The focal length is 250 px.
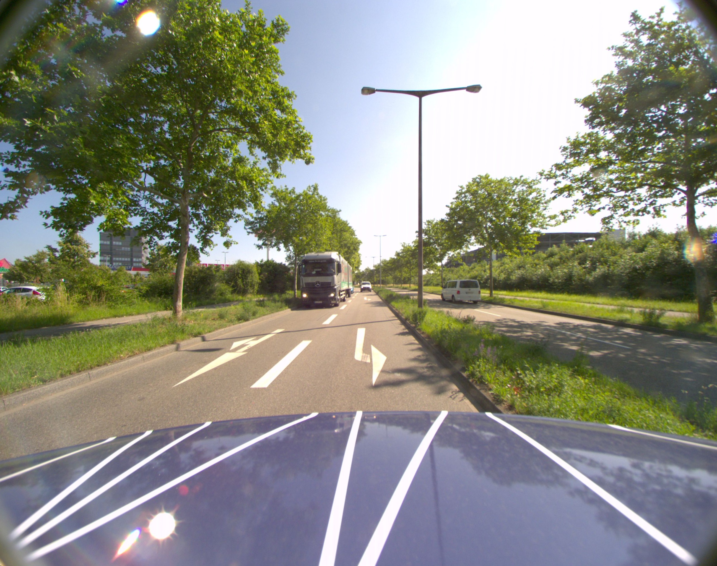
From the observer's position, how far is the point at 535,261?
39.4 meters

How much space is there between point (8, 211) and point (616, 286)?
112ft

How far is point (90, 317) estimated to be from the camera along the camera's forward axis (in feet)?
38.4

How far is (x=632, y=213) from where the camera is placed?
11.4m

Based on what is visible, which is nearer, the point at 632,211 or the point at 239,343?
the point at 239,343

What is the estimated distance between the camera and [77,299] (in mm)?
12245

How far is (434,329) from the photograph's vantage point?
23.8 ft

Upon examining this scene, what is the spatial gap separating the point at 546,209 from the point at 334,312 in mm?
18521

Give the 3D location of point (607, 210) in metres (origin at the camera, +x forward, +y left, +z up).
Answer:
(11.50, -11.30, 3.45)

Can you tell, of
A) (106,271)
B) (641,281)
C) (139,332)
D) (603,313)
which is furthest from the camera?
(641,281)

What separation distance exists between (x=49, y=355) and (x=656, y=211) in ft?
69.2

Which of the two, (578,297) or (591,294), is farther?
(591,294)

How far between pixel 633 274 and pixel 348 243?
98.2ft

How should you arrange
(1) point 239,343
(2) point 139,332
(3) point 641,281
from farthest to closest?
1. (3) point 641,281
2. (2) point 139,332
3. (1) point 239,343

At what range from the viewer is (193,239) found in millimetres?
11145

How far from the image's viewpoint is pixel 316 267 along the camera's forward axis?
18.4m

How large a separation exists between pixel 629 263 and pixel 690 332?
20.1 meters

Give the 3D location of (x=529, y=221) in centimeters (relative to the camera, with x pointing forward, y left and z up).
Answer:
(2137, -1439, 545)

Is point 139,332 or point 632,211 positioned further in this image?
point 632,211

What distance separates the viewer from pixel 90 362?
4.83m

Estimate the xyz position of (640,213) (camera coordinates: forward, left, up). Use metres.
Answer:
(10.91, -12.16, 3.12)

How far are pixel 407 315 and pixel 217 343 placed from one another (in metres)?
6.55

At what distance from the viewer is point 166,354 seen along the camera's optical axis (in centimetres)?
589
